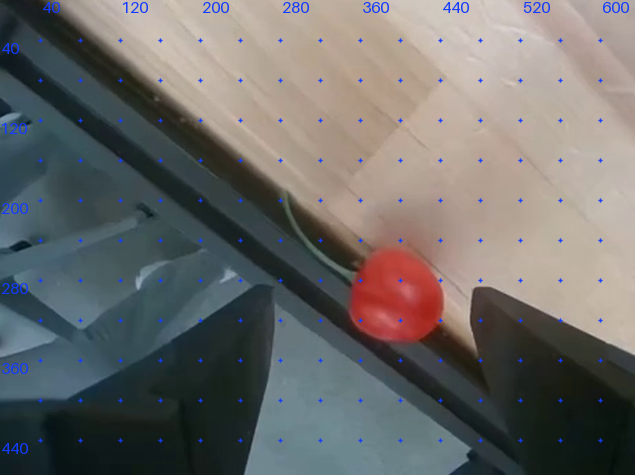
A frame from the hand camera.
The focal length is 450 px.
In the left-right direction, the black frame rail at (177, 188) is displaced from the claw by 6 cm left.
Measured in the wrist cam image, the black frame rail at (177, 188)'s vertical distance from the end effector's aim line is 2 cm up.
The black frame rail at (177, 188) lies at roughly 13 cm from the camera.
